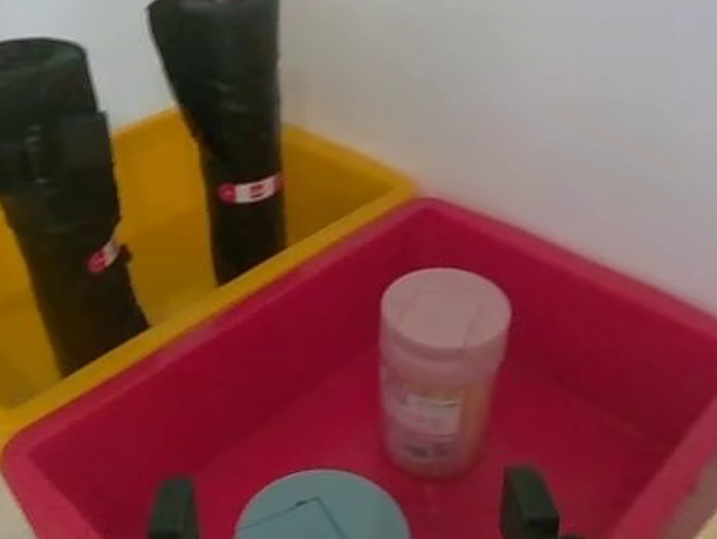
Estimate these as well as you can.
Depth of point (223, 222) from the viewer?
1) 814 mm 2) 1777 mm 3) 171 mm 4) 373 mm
4
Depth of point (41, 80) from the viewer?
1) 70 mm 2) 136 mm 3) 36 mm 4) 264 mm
4
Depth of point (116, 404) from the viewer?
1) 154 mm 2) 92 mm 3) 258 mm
3
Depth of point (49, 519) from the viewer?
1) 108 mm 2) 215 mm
2
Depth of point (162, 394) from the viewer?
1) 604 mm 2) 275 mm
2
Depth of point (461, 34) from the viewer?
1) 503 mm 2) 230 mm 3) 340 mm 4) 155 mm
3
